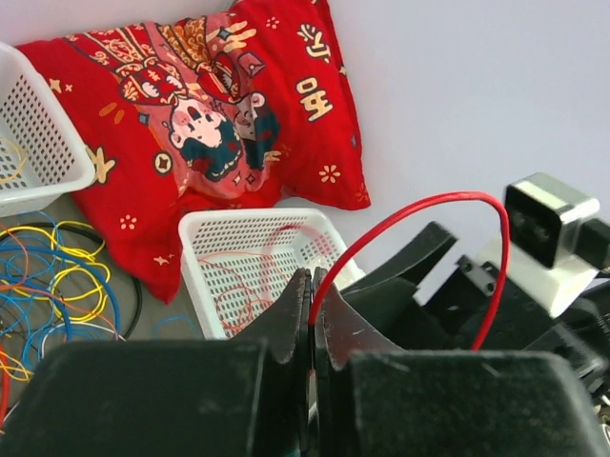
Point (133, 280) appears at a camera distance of 22.3 inches.
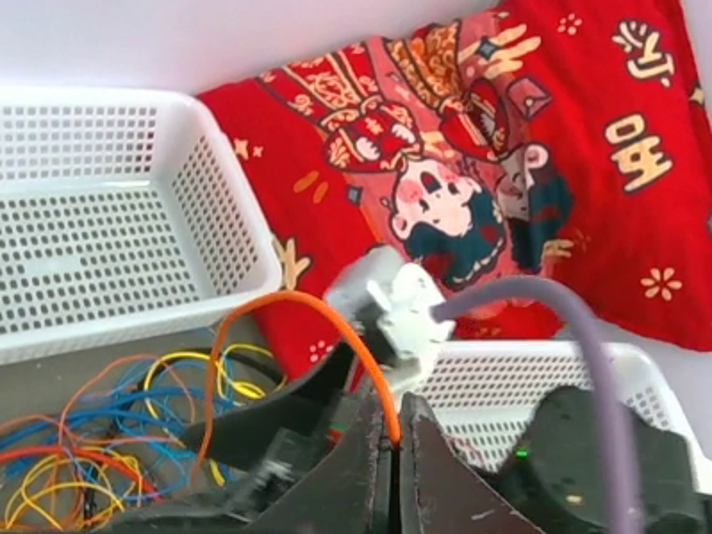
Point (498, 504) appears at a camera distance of 3.4 inches.
